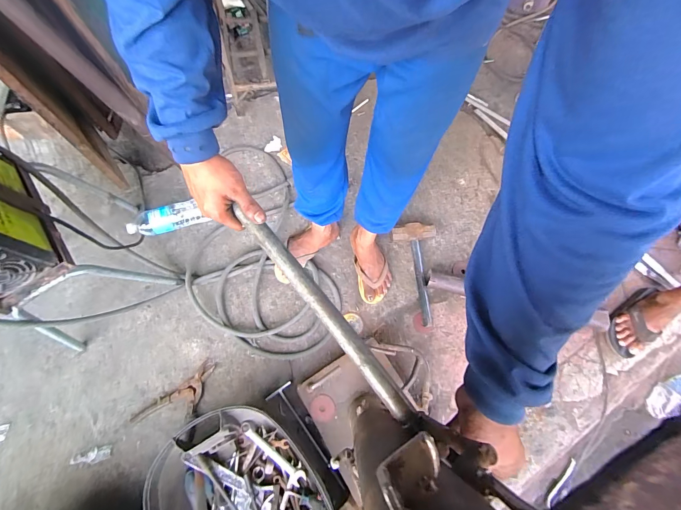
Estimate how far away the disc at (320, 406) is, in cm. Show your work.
Edges: (322, 393), (322, 422)
Actual span ~ 7.2 cm
Span in the image = 422 - 393 = 29 px
Focal length ~ 330 px
Distance = focal length * actual span / span in the image = 330 * 7.2 / 29 = 81.9 cm
